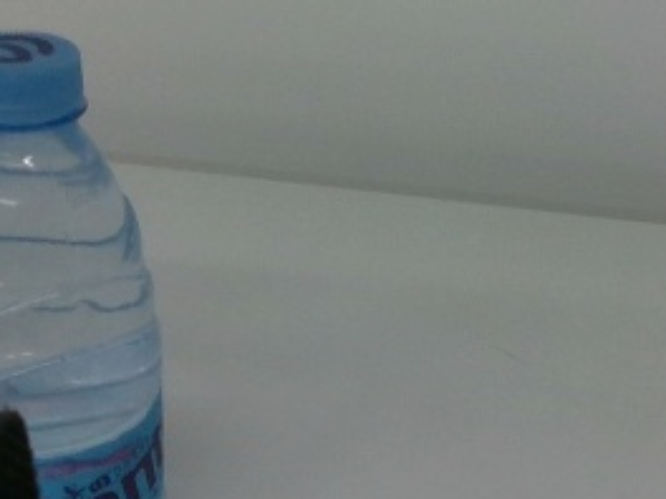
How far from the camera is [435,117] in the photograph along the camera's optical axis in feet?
2.05

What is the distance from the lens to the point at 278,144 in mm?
647

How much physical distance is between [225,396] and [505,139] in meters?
0.26

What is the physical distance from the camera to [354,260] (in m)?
0.53

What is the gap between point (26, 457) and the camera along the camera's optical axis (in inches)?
4.88

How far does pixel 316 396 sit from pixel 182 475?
0.212 ft

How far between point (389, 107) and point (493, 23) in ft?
0.24

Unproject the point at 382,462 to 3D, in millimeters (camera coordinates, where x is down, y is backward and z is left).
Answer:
(75, -406, -18)

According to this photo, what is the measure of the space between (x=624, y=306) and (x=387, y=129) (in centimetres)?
18.5

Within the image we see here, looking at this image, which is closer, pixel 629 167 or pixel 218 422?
pixel 218 422

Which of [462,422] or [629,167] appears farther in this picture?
[629,167]

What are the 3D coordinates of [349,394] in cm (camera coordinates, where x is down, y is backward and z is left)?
(5.5, -43.9, -0.6)

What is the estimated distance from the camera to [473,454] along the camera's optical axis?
41.2 cm

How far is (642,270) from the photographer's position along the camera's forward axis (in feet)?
1.77

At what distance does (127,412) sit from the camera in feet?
1.04

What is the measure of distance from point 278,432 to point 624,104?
299 millimetres

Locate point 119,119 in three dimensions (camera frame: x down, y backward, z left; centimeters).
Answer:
(-7.4, -65.4, 12.1)

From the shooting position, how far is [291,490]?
15.34 inches

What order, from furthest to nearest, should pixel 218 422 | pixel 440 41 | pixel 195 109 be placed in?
pixel 195 109 → pixel 440 41 → pixel 218 422

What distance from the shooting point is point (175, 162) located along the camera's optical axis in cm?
66.2

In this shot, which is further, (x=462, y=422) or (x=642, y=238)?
(x=642, y=238)

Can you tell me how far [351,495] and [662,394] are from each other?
0.468ft

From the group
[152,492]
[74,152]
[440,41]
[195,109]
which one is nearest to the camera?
[74,152]
